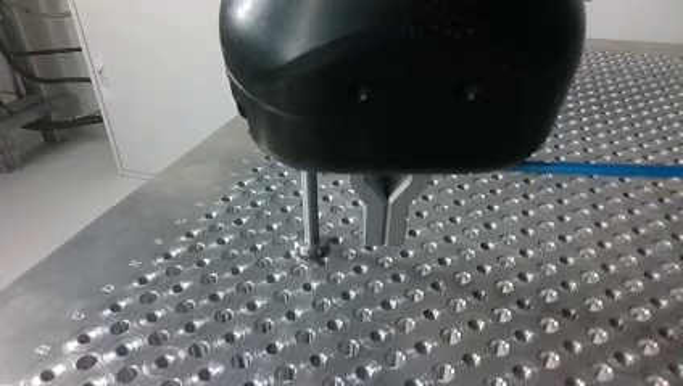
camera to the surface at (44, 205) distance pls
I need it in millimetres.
Approximately 1602 mm.
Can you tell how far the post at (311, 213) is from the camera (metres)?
Approximately 0.251 m.
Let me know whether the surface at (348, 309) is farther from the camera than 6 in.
Yes.
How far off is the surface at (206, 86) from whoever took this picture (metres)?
Approximately 1.443 m.
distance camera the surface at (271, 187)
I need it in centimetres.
Approximately 32.2 cm.
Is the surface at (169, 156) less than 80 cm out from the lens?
No.
